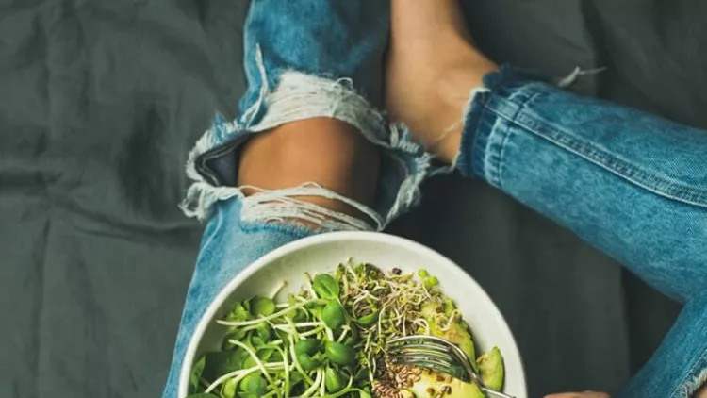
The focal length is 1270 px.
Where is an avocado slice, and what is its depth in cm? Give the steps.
Position in the image: (452, 331)
Edge pixels: (421, 306), (475, 353)
Size in pixels = √((475 - 421)² + (353 - 306)²) = 72 px
Actual size ≈ 4.5 cm
Distance = focal length × actual size / size in pixels = 1270 × 4.5 / 72 = 79.4 cm
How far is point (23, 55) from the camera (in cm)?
109.9
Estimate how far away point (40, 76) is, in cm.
109.5
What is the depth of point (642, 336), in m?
1.05
